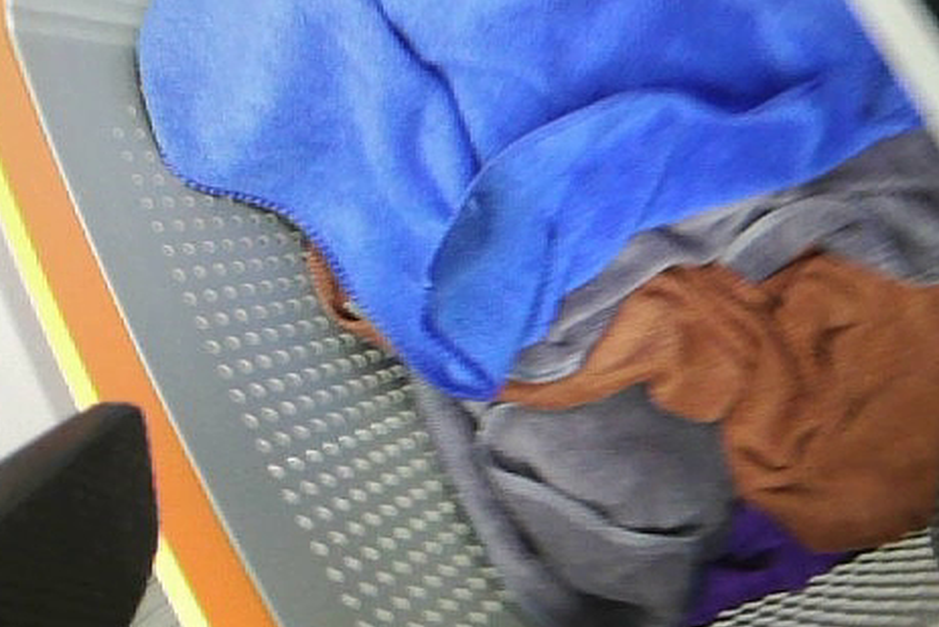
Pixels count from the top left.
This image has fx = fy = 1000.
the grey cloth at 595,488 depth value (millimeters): 380
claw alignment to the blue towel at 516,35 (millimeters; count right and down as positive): -8, -4
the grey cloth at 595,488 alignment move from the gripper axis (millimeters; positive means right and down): 20, 161
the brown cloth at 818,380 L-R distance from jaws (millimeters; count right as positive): 98
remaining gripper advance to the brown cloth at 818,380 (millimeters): 209
